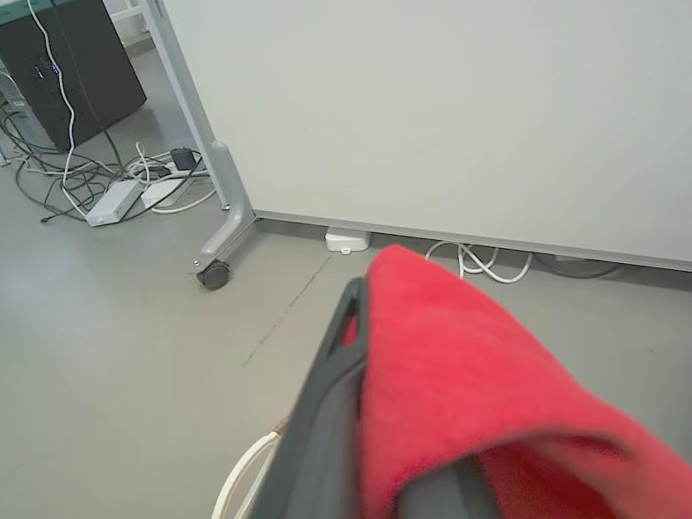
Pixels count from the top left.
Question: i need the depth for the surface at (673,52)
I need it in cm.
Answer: Around 47.6 centimeters

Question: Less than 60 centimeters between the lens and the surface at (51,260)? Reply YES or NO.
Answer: NO

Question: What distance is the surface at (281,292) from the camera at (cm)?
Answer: Around 87.4 centimeters

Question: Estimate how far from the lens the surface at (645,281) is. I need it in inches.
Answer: Around 28.1 inches

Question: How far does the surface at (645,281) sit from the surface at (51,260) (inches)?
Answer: Around 52.9 inches

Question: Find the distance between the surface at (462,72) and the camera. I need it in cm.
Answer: Around 60.2 centimeters

